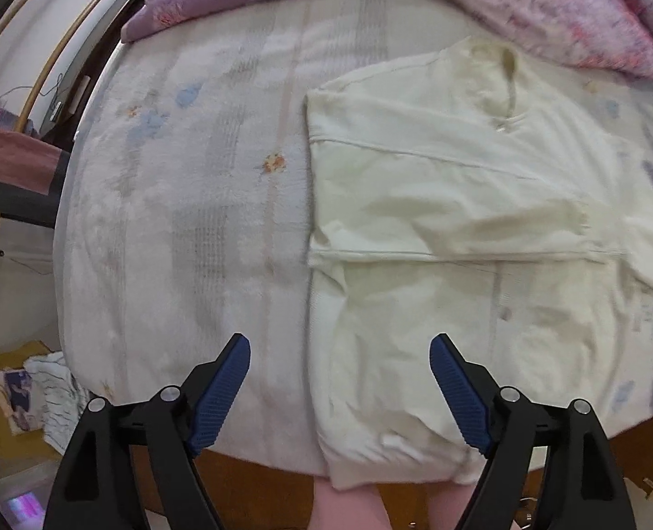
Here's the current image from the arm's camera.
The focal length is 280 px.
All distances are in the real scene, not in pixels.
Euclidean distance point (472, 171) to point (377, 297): 192 millimetres
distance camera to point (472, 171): 292 millimetres
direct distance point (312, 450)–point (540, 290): 358 millimetres
